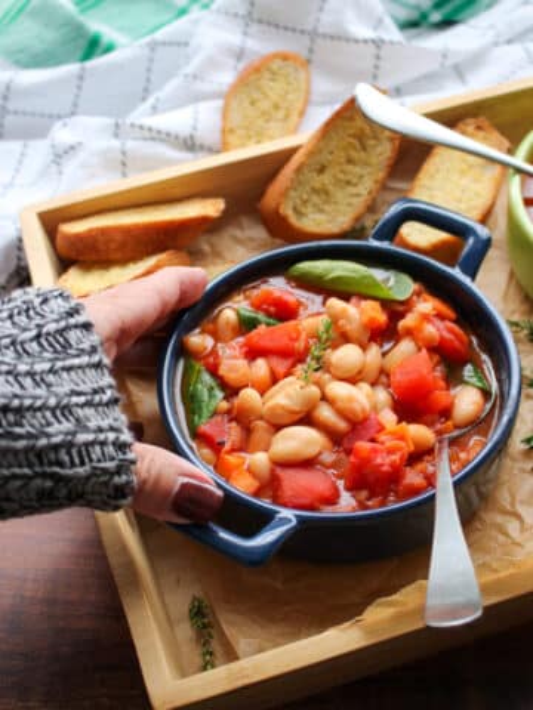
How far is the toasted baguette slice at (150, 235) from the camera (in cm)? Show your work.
Opposite edges: (54, 238), (224, 211)
Actual size: about 8.4 cm
Apparent size = sqrt((224 - 54)^2 + (238 - 211)^2) = 172 px
Focal length: about 760 px
Depth = focal length * actual size / apparent size = 760 * 8.4 / 172 = 37.1 cm
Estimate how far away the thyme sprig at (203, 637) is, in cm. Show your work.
Opposite edges: (193, 595), (211, 669)
Actual size: about 3.0 cm
Apparent size = sqrt((211 - 193)^2 + (669 - 595)^2) = 76 px
Depth = focal length * actual size / apparent size = 760 * 3.0 / 76 = 30.0 cm
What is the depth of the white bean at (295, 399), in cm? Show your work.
Opposite edges: (263, 400), (320, 400)
Actual size: about 2.2 cm
Apparent size = 320 - 263 = 57 px
Depth = focal length * actual size / apparent size = 760 * 2.2 / 57 = 29.3 cm
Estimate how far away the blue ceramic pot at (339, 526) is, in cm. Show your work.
Opposite edges: (157, 380), (521, 380)
Actual size: about 14.2 cm
Apparent size = 521 - 157 = 364 px
Depth = focal length * actual size / apparent size = 760 * 14.2 / 364 = 29.6 cm
